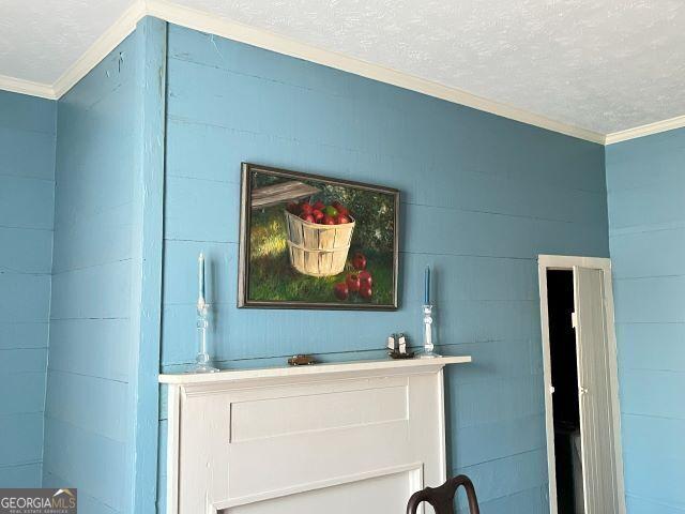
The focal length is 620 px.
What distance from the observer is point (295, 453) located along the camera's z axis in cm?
213

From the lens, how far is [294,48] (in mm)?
2289

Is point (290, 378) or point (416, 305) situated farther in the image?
point (416, 305)

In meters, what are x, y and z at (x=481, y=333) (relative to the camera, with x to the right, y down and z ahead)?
(0.63, 0.35, 2.85)

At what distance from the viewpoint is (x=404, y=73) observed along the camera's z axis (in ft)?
8.52

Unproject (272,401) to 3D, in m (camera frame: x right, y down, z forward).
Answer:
(-0.23, 0.48, 2.08)

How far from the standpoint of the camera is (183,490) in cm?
189

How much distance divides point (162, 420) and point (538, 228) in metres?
2.10

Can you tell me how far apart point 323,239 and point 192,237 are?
501 mm

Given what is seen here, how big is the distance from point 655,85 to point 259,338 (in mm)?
2075

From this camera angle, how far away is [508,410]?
2.90 m

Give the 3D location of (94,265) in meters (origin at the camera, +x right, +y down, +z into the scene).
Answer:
(-0.89, 0.03, 2.22)

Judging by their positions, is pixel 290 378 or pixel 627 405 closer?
pixel 290 378

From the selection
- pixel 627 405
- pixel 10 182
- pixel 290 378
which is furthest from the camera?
pixel 627 405

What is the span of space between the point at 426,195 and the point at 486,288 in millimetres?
552

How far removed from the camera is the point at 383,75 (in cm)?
255

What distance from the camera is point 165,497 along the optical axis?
1888 mm

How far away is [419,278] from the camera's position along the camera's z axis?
2625mm

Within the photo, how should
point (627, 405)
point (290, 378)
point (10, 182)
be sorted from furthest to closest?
point (627, 405), point (10, 182), point (290, 378)

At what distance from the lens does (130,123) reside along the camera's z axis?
2045 mm

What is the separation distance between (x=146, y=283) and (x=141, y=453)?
51cm

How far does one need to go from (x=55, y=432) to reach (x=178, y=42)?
1.55 meters

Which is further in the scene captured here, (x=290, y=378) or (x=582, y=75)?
(x=582, y=75)
